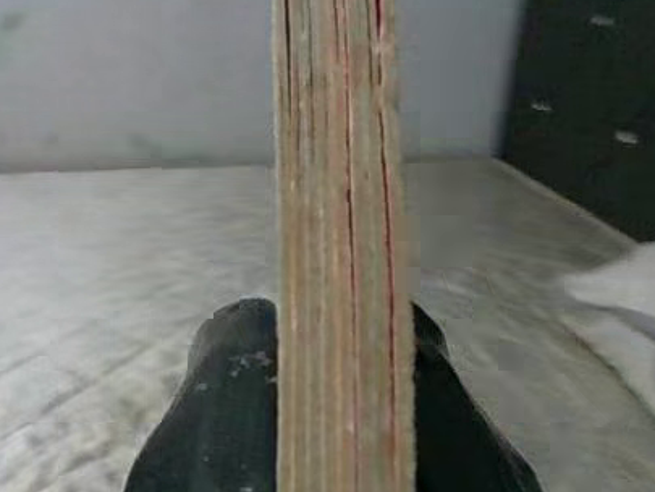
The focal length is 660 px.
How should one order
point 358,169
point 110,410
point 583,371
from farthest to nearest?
point 583,371 > point 110,410 > point 358,169

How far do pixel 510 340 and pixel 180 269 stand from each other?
1.565 feet

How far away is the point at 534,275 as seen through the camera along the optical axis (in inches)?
40.76

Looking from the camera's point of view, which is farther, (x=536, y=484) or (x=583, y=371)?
(x=583, y=371)

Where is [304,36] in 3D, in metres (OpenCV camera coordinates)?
(-0.003, -0.022, 0.072)

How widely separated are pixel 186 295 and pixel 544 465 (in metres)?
0.502

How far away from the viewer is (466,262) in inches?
41.87

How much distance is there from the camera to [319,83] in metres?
0.070

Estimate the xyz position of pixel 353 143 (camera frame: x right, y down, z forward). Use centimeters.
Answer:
(0.2, -1.0, 6.8)

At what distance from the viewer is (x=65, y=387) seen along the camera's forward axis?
70.1cm

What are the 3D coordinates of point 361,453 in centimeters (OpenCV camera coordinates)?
(0.3, 2.1, 6.4)

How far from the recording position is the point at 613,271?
0.829 m

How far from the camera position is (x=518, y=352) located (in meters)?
0.839

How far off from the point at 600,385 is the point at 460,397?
783 mm

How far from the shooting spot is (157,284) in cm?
92.9

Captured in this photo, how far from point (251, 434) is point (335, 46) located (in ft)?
0.136

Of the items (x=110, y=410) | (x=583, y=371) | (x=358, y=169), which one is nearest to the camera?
(x=358, y=169)

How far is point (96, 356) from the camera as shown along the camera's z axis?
2.482 ft

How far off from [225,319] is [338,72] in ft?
0.121

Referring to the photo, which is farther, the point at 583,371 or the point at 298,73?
the point at 583,371

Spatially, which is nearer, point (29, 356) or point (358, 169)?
point (358, 169)

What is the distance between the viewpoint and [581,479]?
2.082ft

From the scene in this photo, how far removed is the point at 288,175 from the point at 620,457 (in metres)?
0.706
